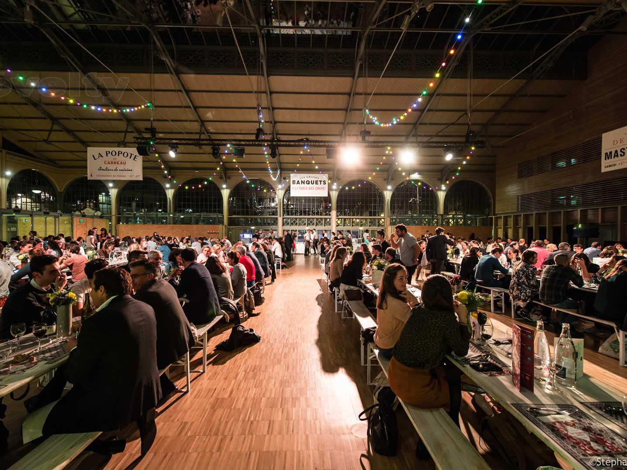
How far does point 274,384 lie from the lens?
323cm

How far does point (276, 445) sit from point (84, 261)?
4.46 meters

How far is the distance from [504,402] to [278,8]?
1012cm

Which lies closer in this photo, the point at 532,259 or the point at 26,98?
the point at 532,259

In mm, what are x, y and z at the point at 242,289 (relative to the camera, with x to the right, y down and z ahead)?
(-1174, 892, 5224)

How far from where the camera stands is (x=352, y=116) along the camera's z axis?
13.0 m

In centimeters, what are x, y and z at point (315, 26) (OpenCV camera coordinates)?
(5, -569, 871)

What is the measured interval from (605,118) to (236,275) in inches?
484

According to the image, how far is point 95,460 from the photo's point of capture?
7.03 feet

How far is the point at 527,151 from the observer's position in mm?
13903

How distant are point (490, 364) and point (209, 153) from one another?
14.9 metres

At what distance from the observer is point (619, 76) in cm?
963

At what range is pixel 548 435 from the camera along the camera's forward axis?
1.26 metres

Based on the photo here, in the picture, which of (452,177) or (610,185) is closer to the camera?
(610,185)

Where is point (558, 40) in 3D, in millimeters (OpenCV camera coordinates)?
(7817, -6199, 10294)

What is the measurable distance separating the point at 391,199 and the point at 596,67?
10553 mm

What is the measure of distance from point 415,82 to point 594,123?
5.91 m

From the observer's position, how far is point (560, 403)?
5.04 ft

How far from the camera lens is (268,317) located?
220 inches

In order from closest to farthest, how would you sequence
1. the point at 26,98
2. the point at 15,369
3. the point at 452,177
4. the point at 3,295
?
the point at 15,369, the point at 3,295, the point at 26,98, the point at 452,177

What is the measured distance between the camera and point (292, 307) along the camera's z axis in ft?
20.5

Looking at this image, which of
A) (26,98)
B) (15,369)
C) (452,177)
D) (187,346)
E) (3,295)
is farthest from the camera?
(452,177)
